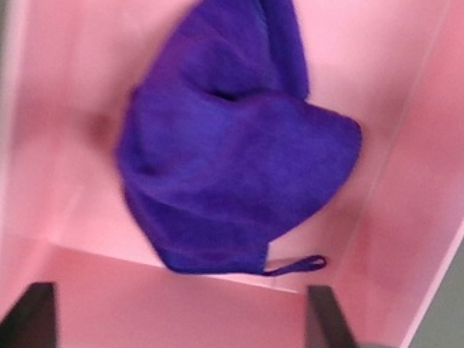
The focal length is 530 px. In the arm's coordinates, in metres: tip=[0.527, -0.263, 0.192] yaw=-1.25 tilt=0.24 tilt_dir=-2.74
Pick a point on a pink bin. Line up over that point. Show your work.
Pink bin: pixel (14, 60)
Going straight down, the gripper lands at: (193, 134)
Error right in the image ~ -0.079 m
Error up in the image ~ 0.054 m
Image right, in the arm's axes = (cos(yaw), sin(yaw)) = (cos(-1.25), sin(-1.25)) = (0.315, -0.949)
Image up, in the arm's axes = (-sin(yaw), cos(yaw)) = (0.949, 0.315)
Move = error right * image right + error up * image up = -0.079 * (0.315, -0.949) + 0.054 * (0.949, 0.315) = (0.026, 0.092) m
New position = tip + move = (0.527, -0.263) + (0.026, 0.092) = (0.553, -0.171) m
Length of the move = sqrt(0.026**2 + 0.092**2) = 0.096 m
Lined up already (within 0.02 m)? 0.096 >= 0.02, so no
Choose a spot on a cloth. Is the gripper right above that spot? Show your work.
Cloth: pixel (225, 145)
Going straight down, the gripper lands at: (193, 134)
Error right in the image ~ 0.018 m
Error up in the image ~ -0.008 m
Image right, in the arm's axes = (cos(yaw), sin(yaw)) = (cos(-1.25), sin(-1.25)) = (0.315, -0.949)
Image up, in the arm's axes = (-sin(yaw), cos(yaw)) = (0.949, 0.315)
Move = error right * image right + error up * image up = 0.018 * (0.315, -0.949) + (-0.008) * (0.949, 0.315) = (-0.002, -0.020) m
New position = tip + move = (0.527, -0.263) + (-0.002, -0.020) = (0.525, -0.283) m
Length of the move = sqrt((-0.002)**2 + (-0.020)**2) = 0.02010 m
Lined up (within 0.02 m)? 0.02010 >= 0.02, so no
